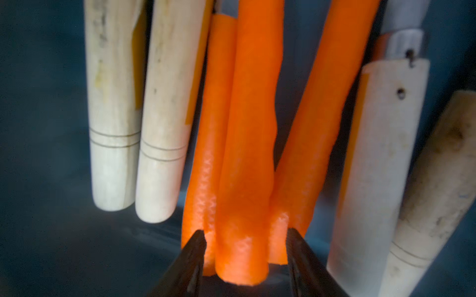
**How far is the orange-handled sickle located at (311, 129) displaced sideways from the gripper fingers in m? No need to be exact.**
The lateral offset of the orange-handled sickle located at (311, 129) from the gripper fingertips is 0.03 m to the right.

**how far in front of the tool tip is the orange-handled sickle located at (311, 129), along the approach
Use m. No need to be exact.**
Depth-wise, along the approach, the orange-handled sickle located at (311, 129) lies in front of the fingers by 0.01 m.

